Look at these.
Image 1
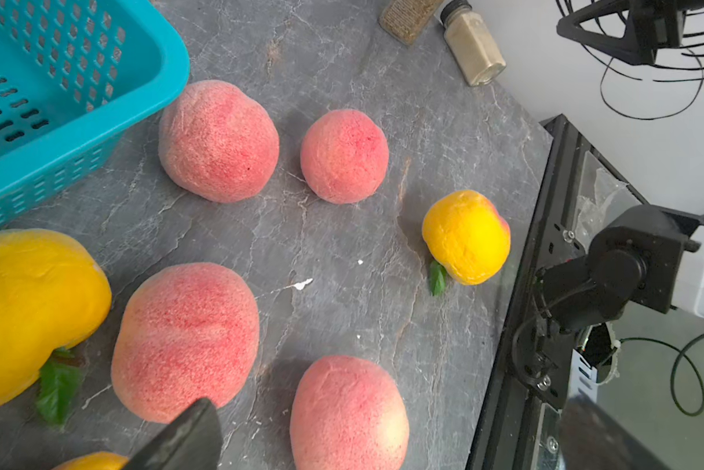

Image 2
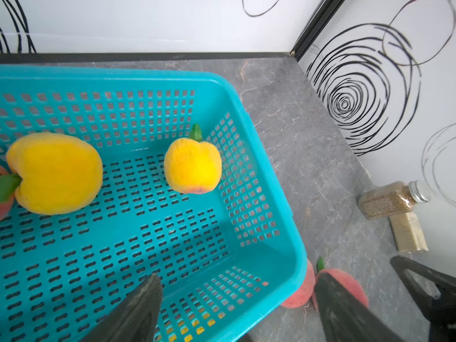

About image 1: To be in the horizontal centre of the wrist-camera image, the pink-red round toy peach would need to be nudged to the right.
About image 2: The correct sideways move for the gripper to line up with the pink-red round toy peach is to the right.
